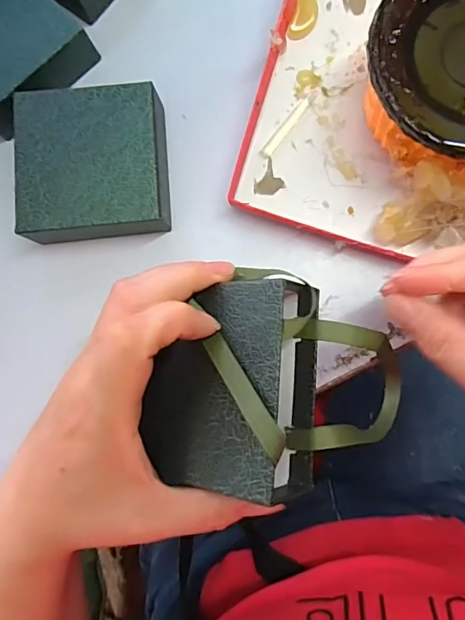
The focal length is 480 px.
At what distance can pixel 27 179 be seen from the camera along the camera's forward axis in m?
0.299

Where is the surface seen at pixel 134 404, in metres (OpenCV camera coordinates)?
(-0.040, 0.038, 0.205)

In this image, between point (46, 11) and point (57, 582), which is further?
point (46, 11)

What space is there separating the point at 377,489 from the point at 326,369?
0.188 m

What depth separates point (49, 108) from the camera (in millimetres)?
301

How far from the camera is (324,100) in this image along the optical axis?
0.310 m

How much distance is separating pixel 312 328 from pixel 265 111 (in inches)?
6.46

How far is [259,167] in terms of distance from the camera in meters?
0.314

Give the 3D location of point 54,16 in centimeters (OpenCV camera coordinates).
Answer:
(-11.8, -19.4, 30.5)

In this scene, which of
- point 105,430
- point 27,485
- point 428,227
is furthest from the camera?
point 428,227

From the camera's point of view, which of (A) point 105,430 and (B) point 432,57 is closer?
(A) point 105,430

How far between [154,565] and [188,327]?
352 millimetres

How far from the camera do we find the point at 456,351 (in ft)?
0.685

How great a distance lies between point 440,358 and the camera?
21.3 cm

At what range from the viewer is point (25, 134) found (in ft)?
0.986

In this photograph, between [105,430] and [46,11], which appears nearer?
[105,430]

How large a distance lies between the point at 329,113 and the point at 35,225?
205mm

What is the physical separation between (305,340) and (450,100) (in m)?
0.151

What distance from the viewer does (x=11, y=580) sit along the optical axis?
24.5 centimetres

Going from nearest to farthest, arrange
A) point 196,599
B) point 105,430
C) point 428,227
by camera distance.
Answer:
point 105,430, point 428,227, point 196,599

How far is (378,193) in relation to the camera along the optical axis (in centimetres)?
30.9

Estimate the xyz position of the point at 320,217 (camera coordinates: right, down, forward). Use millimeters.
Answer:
(59, -62, 312)

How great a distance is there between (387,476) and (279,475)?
0.809ft
